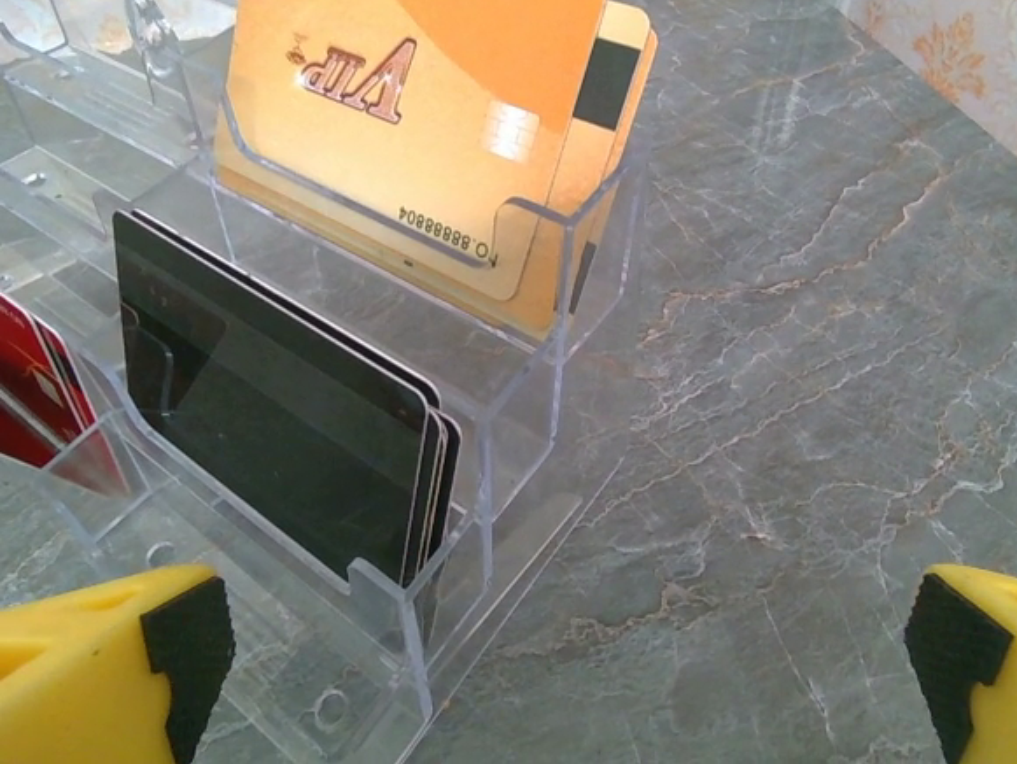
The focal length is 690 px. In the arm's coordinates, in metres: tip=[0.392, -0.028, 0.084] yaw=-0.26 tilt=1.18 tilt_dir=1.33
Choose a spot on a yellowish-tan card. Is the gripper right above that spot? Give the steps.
Yellowish-tan card: at (406, 72)
Spot straight below the gripper: (586, 720)
Gap right in the picture ≈ -0.028 m
Gap up in the picture ≈ 0.085 m
Picture right, in the arm's axes = (cos(yaw), sin(yaw)) = (cos(-0.26), sin(-0.26)) = (0.966, -0.257)
Picture up, in the arm's axes = (-sin(yaw), cos(yaw)) = (0.257, 0.966)
Move = gap right * picture right + gap up * picture up = -0.028 * (0.966, -0.257) + 0.085 * (0.257, 0.966) = (-0.005, 0.089) m
Target = tip + move = (0.392, -0.028) + (-0.005, 0.089) = (0.387, 0.061) m
Distance to move = sqrt((-0.005)^2 + 0.089^2) = 0.089 m
Lined up (within 0.02 m)? 0.089 >= 0.02, so no
